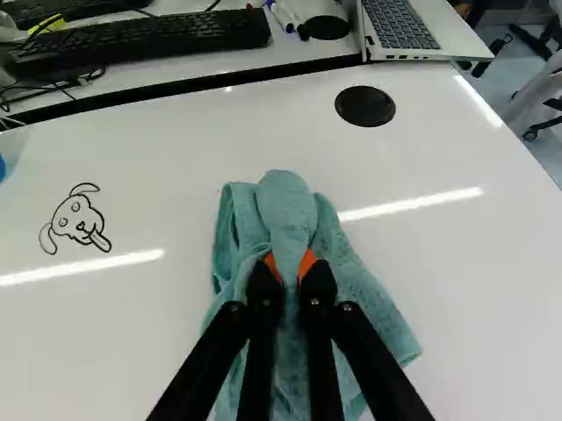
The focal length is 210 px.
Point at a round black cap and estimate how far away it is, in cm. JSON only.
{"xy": [364, 106], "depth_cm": 31.4}
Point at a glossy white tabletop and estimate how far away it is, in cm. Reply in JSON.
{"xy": [133, 341], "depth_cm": 18.8}
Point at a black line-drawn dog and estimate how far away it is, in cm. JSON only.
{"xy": [79, 220], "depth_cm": 24.1}
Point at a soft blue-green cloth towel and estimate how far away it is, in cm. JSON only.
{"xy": [286, 205], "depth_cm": 16.6}
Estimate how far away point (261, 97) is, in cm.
32.5
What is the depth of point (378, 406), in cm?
8.9
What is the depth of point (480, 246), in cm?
22.6
